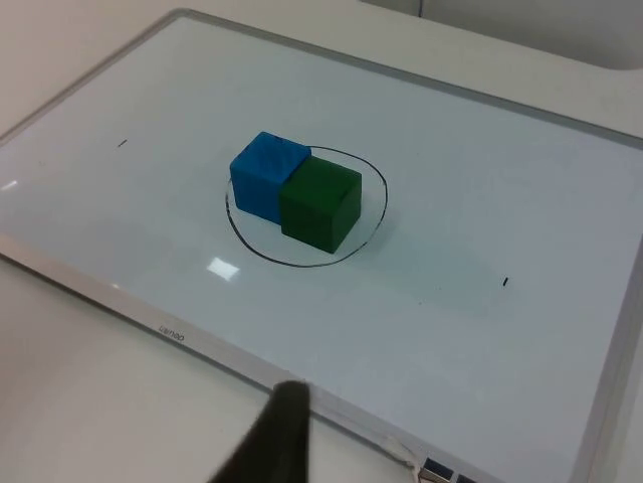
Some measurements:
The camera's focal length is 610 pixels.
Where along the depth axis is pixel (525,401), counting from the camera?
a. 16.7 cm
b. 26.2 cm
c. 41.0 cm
c

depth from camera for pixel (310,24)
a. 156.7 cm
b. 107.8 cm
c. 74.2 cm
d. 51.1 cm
c

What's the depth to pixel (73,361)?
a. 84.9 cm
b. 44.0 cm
b

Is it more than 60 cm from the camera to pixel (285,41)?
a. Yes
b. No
a

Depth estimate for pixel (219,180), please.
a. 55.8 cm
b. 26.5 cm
a

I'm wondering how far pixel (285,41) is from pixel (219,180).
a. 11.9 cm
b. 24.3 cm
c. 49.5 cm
b

